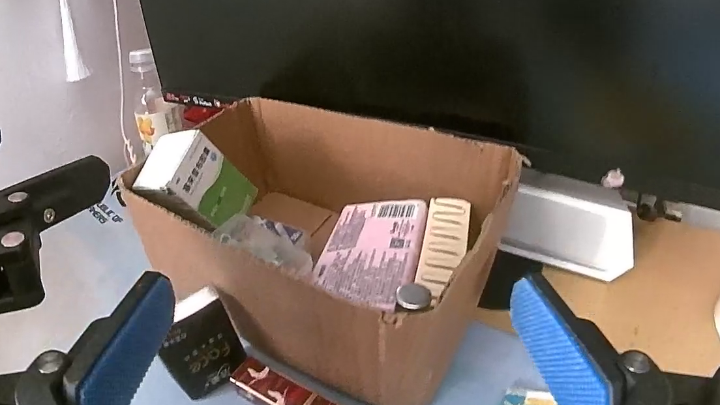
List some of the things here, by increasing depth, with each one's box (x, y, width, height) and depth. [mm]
black small box: [159, 287, 88, 113], 202 mm
green and white box: [132, 129, 125, 101], 245 mm
pink box: [314, 200, 113, 111], 253 mm
clear plastic bottle: [128, 49, 55, 107], 428 mm

